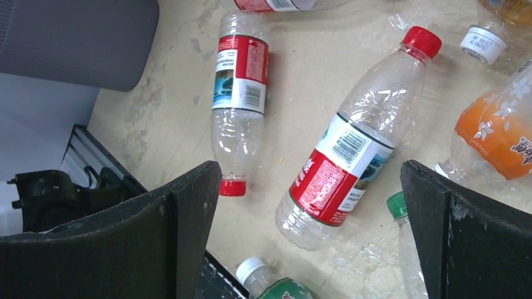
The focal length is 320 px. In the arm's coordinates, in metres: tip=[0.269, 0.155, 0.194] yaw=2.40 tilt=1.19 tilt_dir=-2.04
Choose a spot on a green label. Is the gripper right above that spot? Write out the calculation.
Green label: at (292, 289)
Where the gripper would land: (423, 183)
Gap right in the image ~ -0.121 m
Gap up in the image ~ -0.100 m
Image right, in the arm's axes = (cos(yaw), sin(yaw)) = (cos(2.40), sin(2.40)) = (-0.737, 0.675)
Image up, in the arm's axes = (-sin(yaw), cos(yaw)) = (-0.675, -0.737)
Move = gap right * image right + gap up * image up = -0.121 * (-0.737, 0.675) + (-0.100) * (-0.675, -0.737) = (0.157, -0.008) m
New position = tip + move = (0.269, 0.155) + (0.157, -0.008) = (0.426, 0.147) m
Distance to move = sqrt(0.157**2 + (-0.008)**2) = 0.157 m
Lined up (within 0.02 m)? 0.157 >= 0.02, so no
